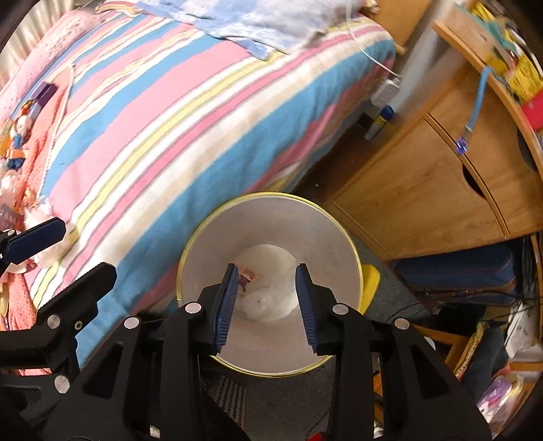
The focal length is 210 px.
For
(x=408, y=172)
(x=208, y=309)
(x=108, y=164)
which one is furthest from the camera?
(x=408, y=172)

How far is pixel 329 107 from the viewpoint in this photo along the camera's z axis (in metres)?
0.320

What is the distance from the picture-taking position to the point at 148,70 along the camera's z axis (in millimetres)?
248

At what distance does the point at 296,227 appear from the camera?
0.360 m

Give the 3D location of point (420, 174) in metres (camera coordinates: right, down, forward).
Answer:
(0.320, -0.092, 0.349)

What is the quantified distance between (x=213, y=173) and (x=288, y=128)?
0.131 metres

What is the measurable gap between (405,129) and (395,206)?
0.789 ft

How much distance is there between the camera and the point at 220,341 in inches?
2.63

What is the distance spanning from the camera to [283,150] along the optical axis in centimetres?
30.1

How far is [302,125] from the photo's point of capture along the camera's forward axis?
29.7 centimetres

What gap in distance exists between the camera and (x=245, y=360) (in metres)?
0.246

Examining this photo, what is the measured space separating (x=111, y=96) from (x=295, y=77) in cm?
30.6

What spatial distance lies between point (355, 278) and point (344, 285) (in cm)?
3.4

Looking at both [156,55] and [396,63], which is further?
[396,63]

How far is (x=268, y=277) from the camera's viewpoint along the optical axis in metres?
0.486

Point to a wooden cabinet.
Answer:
(434,189)

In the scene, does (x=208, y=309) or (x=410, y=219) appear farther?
(x=410, y=219)

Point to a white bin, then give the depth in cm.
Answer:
(271, 223), 36.8 cm

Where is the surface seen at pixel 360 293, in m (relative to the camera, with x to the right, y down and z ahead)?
(0.127, 0.103, 0.256)
